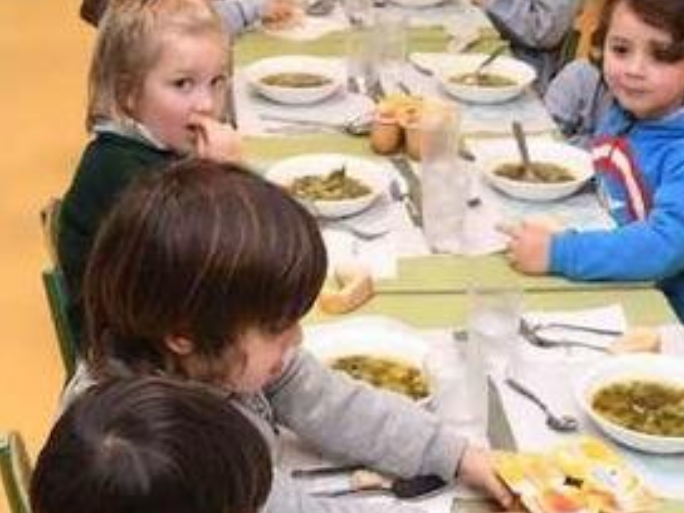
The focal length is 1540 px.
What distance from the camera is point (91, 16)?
11.7 ft

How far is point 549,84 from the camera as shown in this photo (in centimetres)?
372

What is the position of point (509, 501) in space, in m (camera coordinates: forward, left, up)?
(1.84, -0.19, -0.28)

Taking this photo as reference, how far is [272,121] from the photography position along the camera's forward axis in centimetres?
308

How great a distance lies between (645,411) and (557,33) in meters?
2.07

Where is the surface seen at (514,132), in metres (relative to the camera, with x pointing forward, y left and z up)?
(2.95, -0.32, 0.24)

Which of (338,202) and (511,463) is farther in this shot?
(338,202)

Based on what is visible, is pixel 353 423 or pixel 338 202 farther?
pixel 338 202

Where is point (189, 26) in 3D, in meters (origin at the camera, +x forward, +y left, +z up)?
(2.47, 0.25, 0.37)

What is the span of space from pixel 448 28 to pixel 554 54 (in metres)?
0.42

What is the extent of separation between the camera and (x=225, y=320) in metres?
1.83

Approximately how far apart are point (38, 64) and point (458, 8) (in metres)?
2.60

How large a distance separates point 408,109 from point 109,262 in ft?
3.88

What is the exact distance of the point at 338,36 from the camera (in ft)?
12.0

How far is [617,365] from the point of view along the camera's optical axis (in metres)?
2.12

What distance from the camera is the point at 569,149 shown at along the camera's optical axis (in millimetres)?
2889

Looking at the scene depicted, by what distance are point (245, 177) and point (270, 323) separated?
19 centimetres

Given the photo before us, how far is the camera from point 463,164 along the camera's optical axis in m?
2.66

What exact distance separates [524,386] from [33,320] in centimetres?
215

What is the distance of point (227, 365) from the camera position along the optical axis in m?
1.85
